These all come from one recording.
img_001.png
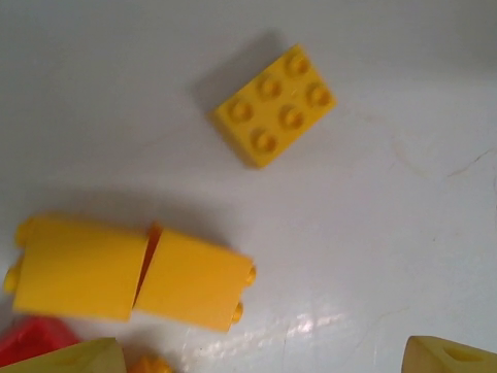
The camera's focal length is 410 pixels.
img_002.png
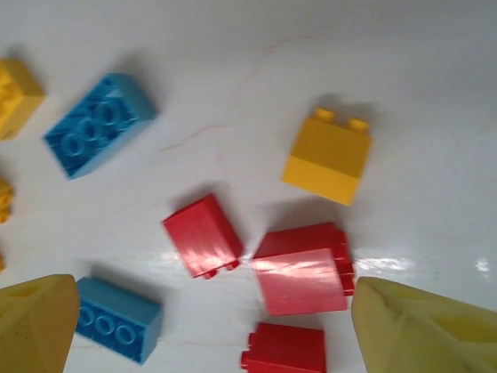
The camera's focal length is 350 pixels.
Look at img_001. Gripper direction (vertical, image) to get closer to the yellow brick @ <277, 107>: up.
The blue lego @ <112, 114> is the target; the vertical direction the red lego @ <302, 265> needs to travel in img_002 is up.
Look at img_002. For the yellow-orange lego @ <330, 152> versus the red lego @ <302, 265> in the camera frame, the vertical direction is up.
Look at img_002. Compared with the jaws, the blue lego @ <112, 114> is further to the left in the image.
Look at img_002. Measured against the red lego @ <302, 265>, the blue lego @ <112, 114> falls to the left in the image.
